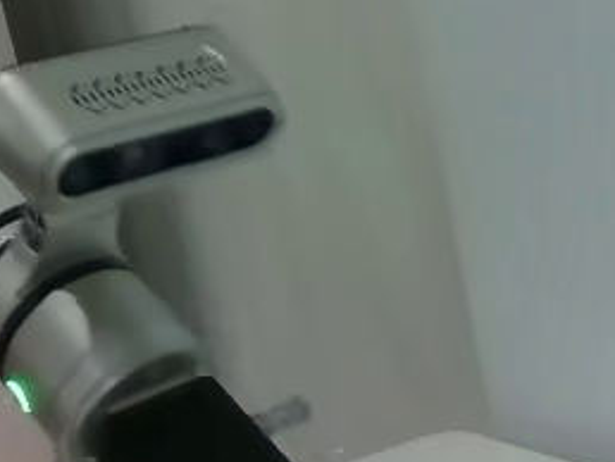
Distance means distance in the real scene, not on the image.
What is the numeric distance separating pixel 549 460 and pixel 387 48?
525 mm

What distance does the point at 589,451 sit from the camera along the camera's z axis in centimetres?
94.4

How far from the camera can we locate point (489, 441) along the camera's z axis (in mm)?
1024

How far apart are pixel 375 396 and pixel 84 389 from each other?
105.3 centimetres

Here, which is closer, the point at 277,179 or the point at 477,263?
the point at 477,263

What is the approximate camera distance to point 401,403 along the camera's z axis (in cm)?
148.9

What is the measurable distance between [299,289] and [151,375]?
3.781ft

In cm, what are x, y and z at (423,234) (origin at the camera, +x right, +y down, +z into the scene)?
(11.0, 0.4, 137.3)

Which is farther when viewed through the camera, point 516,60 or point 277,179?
point 277,179

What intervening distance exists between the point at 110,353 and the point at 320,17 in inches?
39.14

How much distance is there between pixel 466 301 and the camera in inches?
41.51

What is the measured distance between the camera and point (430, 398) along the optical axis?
1431 millimetres

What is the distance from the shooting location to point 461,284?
105.1 centimetres

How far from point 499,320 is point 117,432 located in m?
0.544

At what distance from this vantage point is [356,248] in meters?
1.510

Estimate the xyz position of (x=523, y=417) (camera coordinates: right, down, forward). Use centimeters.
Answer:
(15.2, 13.1, 101.3)

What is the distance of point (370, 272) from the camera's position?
148.9cm

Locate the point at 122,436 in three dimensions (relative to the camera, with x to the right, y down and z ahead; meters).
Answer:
(-0.064, 0.072, 0.508)

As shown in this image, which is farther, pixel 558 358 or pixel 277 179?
pixel 277 179

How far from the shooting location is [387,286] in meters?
1.462

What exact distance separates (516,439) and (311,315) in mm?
640
